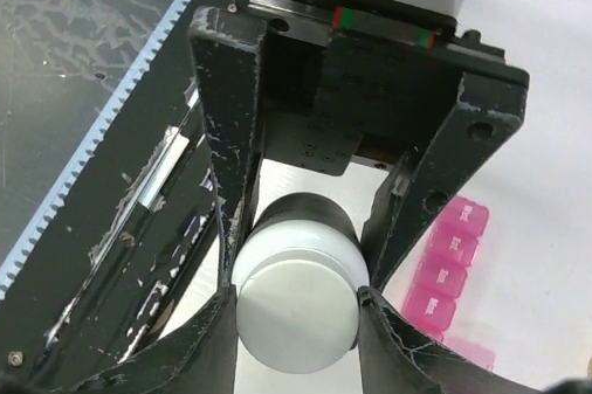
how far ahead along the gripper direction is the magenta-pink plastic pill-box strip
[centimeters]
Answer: about 15.7 cm
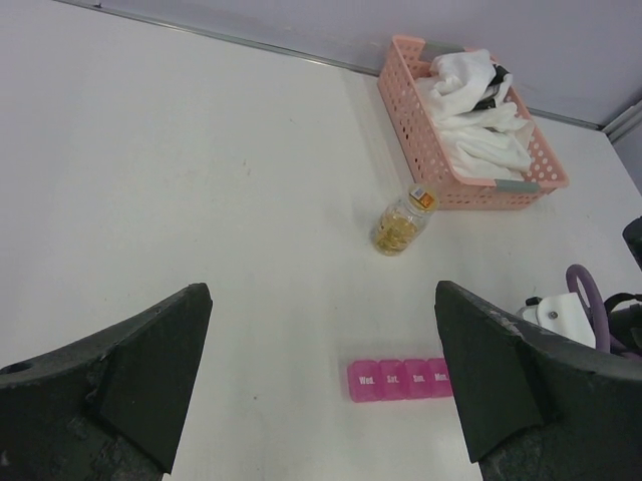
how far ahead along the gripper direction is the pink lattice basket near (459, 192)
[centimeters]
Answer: about 30.0 cm
